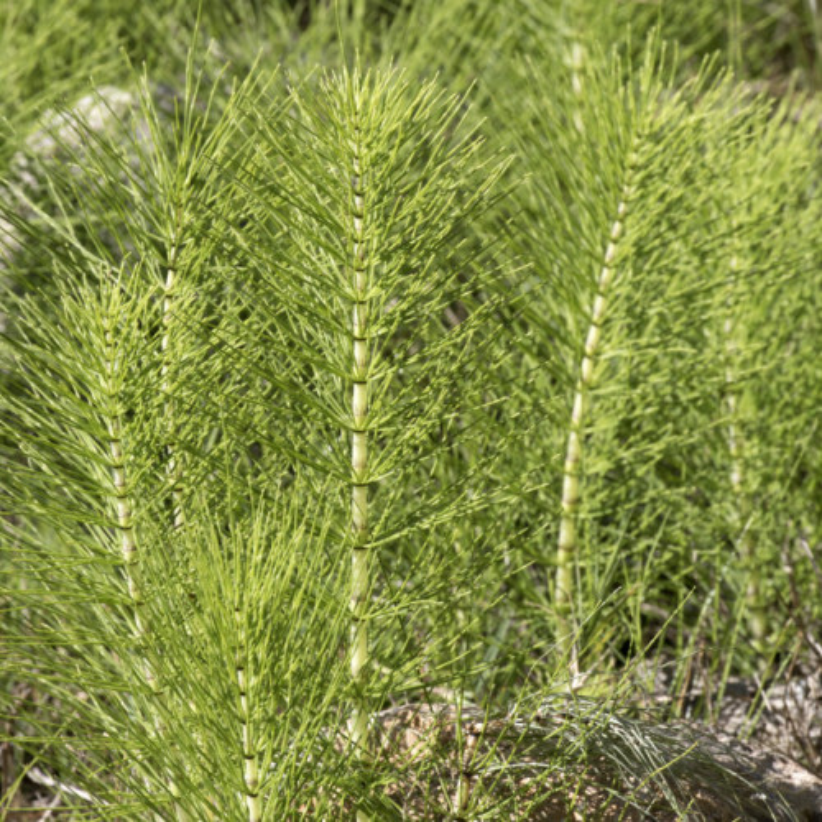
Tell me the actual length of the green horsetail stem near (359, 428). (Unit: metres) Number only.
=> 0.58
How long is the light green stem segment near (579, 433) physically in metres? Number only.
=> 0.56
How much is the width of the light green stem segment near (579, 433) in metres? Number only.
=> 0.01
